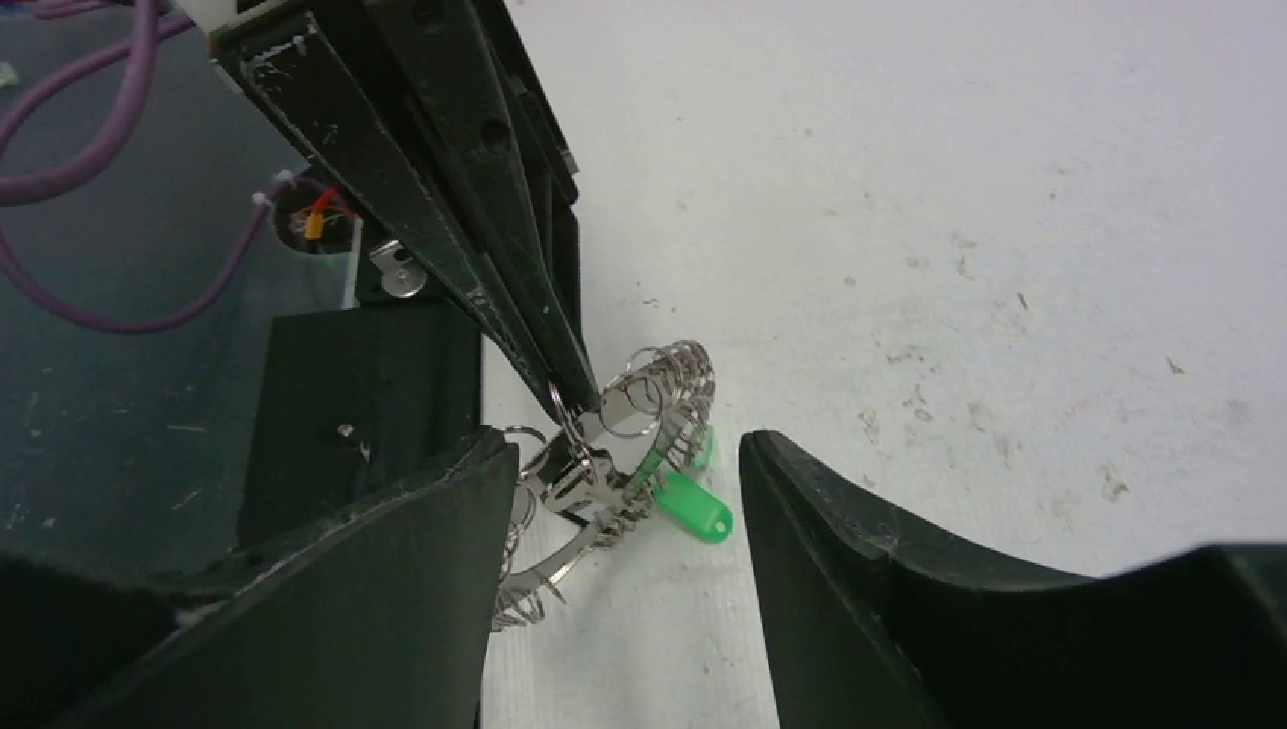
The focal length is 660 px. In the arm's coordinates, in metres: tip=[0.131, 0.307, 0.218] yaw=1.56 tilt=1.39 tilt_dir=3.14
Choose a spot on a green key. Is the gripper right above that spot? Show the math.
Green key: at (698, 512)
Spot straight below the gripper: (648, 607)
Error right in the image ≈ 0.028 m
Error up in the image ≈ 0.045 m
Image right, in the arm's axes = (cos(yaw), sin(yaw)) = (cos(1.56), sin(1.56)) = (0.011, 1.000)
Image up, in the arm's axes = (-sin(yaw), cos(yaw)) = (-1.000, 0.011)
Move = error right × image right + error up × image up = 0.028 × (0.011, 1.000) + 0.045 × (-1.000, 0.011) = (-0.045, 0.028) m
Goal = tip + move = (0.131, 0.307) + (-0.045, 0.028) = (0.086, 0.335) m
Distance to move = √((-0.045)² + 0.028²) = 0.053 m
Lined up (within 0.02 m)? 0.053 ≥ 0.02, so no
